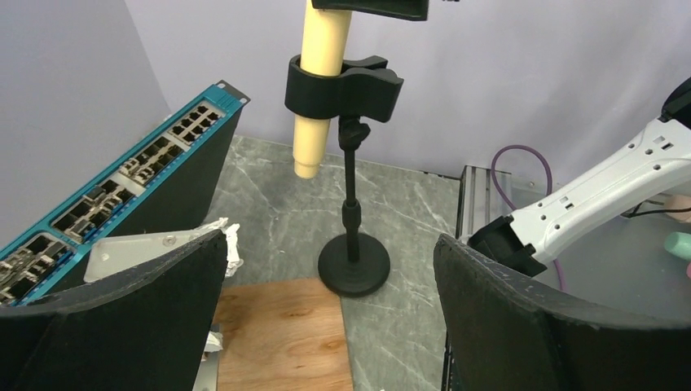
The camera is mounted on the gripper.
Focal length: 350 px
To line up with the wooden board at (283,353), the gripper should sidestep left.
The way the wooden board at (283,353) must go, vertically in the frame, to land at the cream microphone is up.
depth from camera, the wooden board at (283,353) vs the cream microphone: farther
